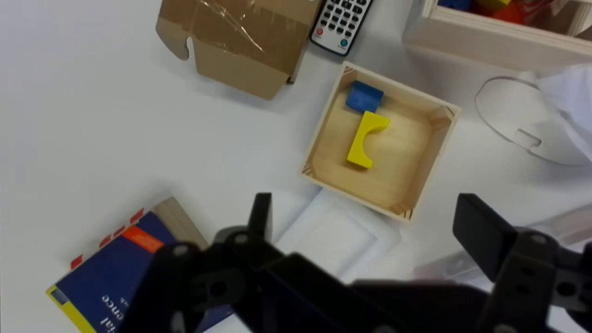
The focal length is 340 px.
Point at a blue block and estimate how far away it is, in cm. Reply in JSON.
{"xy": [364, 96], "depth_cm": 39.1}
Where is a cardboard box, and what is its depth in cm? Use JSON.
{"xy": [247, 33], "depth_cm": 37.0}
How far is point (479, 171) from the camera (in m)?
0.41
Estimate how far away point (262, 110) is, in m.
0.44
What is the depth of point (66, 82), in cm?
48.7
